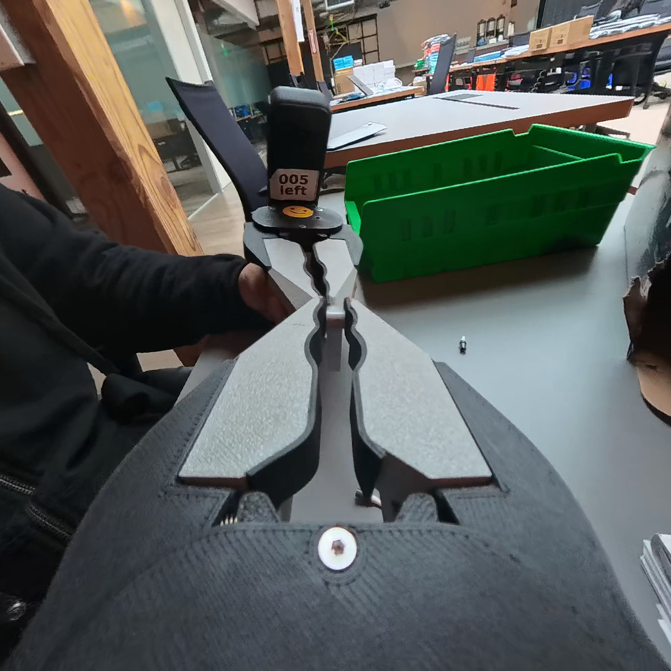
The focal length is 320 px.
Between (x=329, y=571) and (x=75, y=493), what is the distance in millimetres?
292

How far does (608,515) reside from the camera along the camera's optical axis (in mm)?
169

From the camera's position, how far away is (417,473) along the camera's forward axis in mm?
65

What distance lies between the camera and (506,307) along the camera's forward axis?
314 millimetres

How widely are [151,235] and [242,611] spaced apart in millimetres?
1023

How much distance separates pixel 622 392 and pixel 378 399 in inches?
9.27

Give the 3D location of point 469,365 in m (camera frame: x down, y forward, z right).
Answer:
(0.024, 0.265, 0.112)

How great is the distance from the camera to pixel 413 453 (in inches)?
2.73

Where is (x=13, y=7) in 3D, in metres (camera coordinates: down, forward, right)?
(-0.628, 0.596, -0.614)

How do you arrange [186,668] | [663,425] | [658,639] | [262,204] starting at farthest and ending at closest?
[262,204] → [663,425] → [658,639] → [186,668]

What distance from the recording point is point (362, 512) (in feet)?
0.627

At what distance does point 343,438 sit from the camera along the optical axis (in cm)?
23.2

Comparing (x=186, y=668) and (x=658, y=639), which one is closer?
(x=186, y=668)

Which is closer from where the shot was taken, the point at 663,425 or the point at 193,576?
the point at 193,576

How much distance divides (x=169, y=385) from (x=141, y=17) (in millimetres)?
4797

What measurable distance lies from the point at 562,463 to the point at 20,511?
14.09 inches

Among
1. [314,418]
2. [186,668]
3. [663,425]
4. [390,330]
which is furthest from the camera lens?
[663,425]

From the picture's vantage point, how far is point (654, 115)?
10.296 feet

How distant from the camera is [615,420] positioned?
0.207 metres

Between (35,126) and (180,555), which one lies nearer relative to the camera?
(180,555)

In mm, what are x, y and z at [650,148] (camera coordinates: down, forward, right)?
(-178, 297, 298)

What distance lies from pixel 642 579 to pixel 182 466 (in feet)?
0.688

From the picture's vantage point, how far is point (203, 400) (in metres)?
0.082
